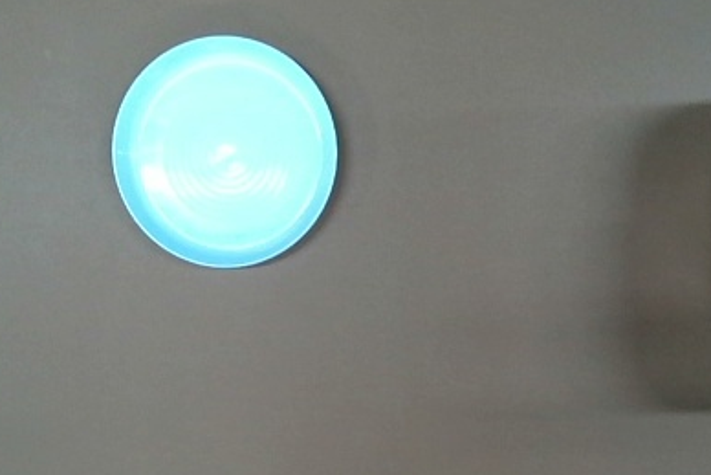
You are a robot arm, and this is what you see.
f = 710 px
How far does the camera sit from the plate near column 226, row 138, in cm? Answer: 58.9
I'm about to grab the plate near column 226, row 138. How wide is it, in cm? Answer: 18.5
